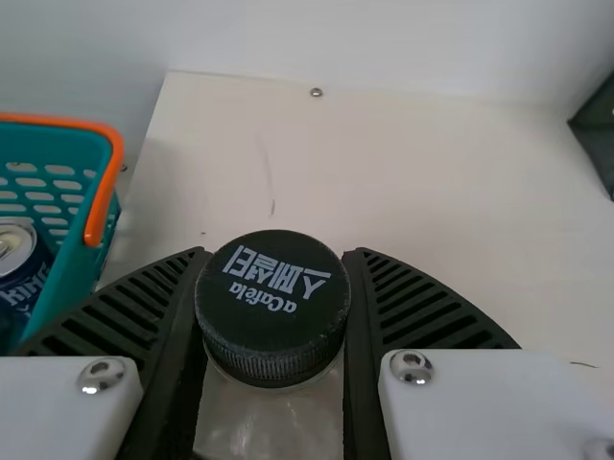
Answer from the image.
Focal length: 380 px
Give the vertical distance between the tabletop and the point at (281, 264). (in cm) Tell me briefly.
Measured up from the tabletop, the point at (281, 264) is at 17.7 cm.
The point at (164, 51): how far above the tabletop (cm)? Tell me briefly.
The point at (164, 51) is 2.1 cm above the tabletop.
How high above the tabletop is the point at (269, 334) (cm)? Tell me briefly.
Measured up from the tabletop, the point at (269, 334) is at 18.0 cm.
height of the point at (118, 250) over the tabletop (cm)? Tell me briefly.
The point at (118, 250) is 0.0 cm above the tabletop.
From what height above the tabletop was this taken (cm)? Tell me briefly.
The lens's height over the tabletop is 26.9 cm.
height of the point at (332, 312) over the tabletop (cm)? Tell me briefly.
Relative to the tabletop, the height of the point at (332, 312) is 18.1 cm.
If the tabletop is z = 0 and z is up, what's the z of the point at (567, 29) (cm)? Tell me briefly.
Measured up from the tabletop, the point at (567, 29) is at 9.0 cm.
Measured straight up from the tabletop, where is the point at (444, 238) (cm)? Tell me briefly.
The point at (444, 238) is 0.0 cm above the tabletop.
